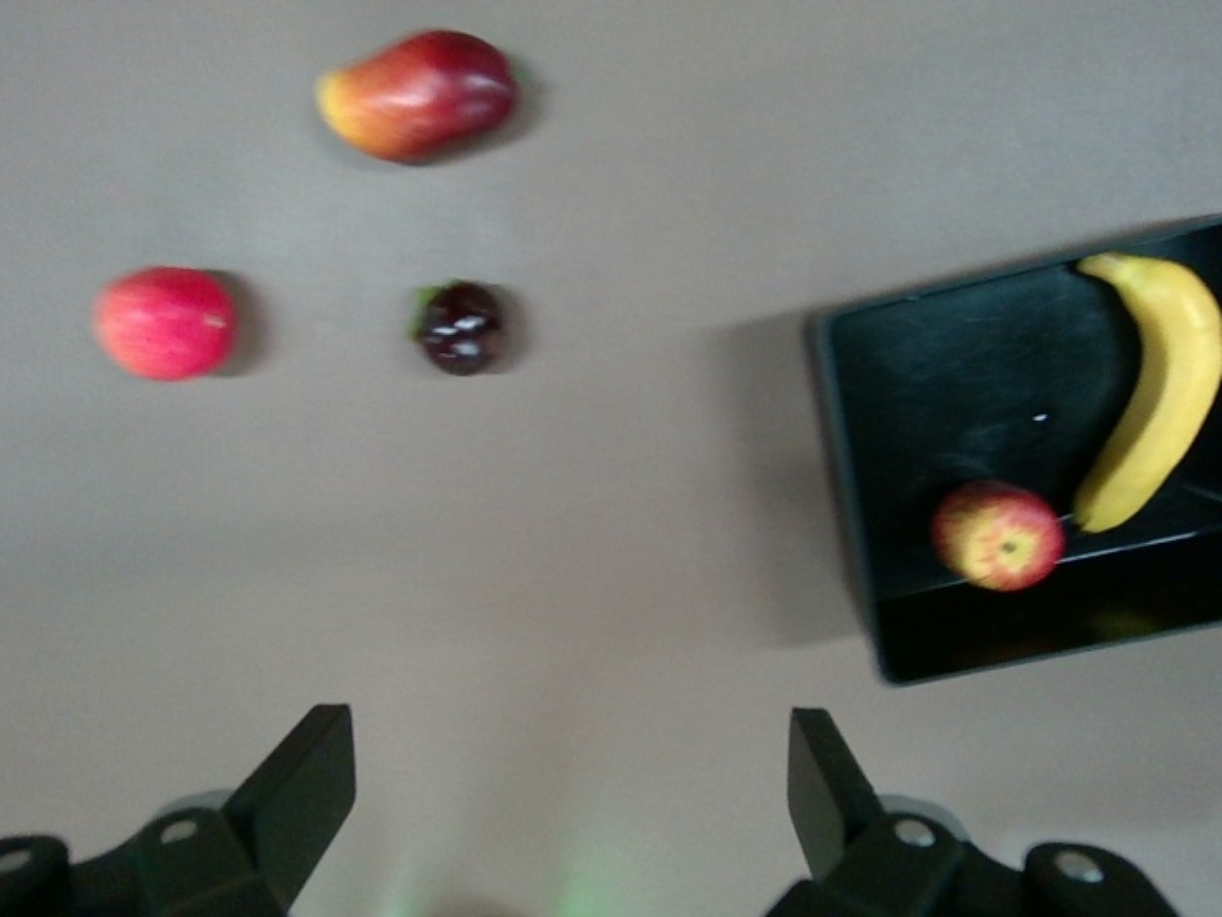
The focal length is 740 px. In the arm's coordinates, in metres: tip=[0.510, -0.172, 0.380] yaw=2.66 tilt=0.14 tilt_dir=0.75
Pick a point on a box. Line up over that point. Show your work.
Box: at (898, 633)
Where the gripper would land: (626, 437)
Gap right in the picture ≈ 0.189 m
Gap up in the picture ≈ -0.135 m
Picture right, in the arm's axes = (cos(yaw), sin(yaw)) = (cos(2.66), sin(2.66)) = (-0.886, 0.463)
Picture up, in the arm's axes = (-sin(yaw), cos(yaw)) = (-0.463, -0.886)
Move = gap right * picture right + gap up * picture up = 0.189 * (-0.886, 0.463) + (-0.135) * (-0.463, -0.886) = (-0.105, 0.207) m
Goal = tip + move = (0.510, -0.172) + (-0.105, 0.207) = (0.405, 0.035) m
Distance to move = sqrt((-0.105)^2 + 0.207^2) = 0.232 m
Lined up before moving (within 0.02 m)? 0.232 >= 0.02, so no
